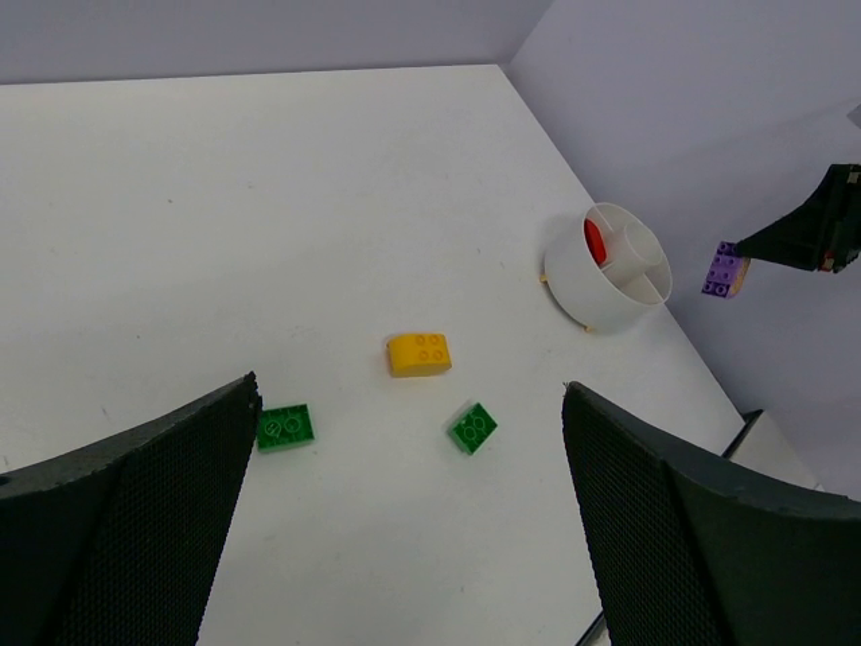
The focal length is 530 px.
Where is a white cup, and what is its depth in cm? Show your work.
Pixel: (635, 252)
Opposite edges: (615, 233), (641, 273)
Apparent size = √((641 − 615)² + (273 − 233)²) = 48 px
Actual size ≈ 5.7 cm
Depth = focal length × actual size / apparent size = 530 × 5.7 / 48 = 62.9 cm
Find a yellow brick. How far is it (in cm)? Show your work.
Pixel: (417, 355)
Opposite edges: (389, 357), (448, 352)
Apparent size = √((448 − 389)² + (357 − 352)²) = 59 px
Actual size ≈ 5.9 cm
Depth = focal length × actual size / apparent size = 530 × 5.9 / 59 = 53.0 cm
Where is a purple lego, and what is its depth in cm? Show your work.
Pixel: (728, 269)
Opposite edges: (718, 296), (735, 250)
Apparent size = √((735 − 718)² + (296 − 250)²) = 49 px
Actual size ≈ 5.4 cm
Depth = focal length × actual size / apparent size = 530 × 5.4 / 49 = 58.4 cm
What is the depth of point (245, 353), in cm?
46.0
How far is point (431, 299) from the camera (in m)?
0.588
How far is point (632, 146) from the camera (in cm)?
80.6
